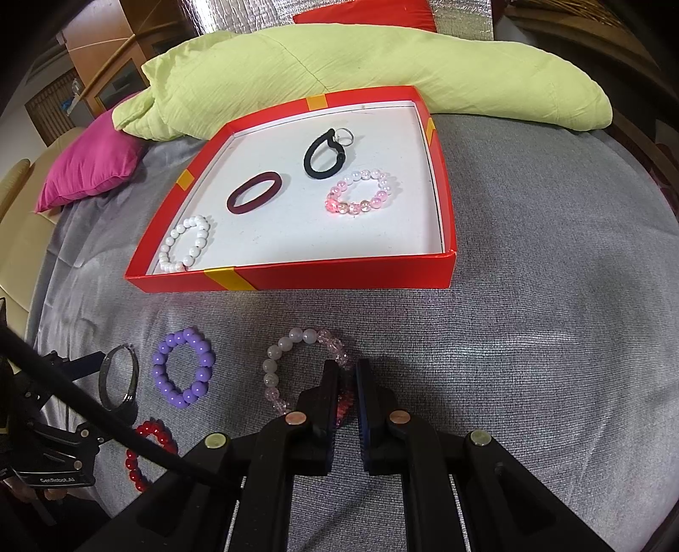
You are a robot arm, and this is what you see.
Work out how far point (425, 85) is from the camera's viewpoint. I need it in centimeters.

21.9 centimeters.

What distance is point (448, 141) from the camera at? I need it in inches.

8.1 inches.

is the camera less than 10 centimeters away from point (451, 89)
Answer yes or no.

No.

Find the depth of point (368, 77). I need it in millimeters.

234 millimeters.

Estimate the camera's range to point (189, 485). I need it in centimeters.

4.5 centimeters.

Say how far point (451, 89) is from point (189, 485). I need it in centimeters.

37.6 centimeters.

